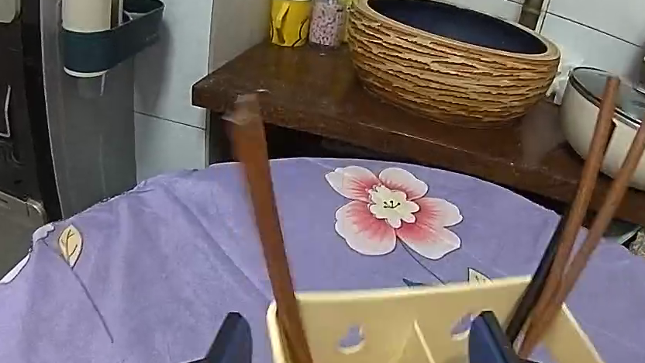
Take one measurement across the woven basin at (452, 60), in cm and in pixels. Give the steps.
Physical size: about 34.6 cm
Edge pixels: (345, 33), (546, 93)
Apparent size = sqrt((546 - 345)^2 + (93 - 33)^2) = 210 px
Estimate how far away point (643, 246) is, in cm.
69.9
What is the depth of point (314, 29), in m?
0.966
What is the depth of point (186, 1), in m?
0.723
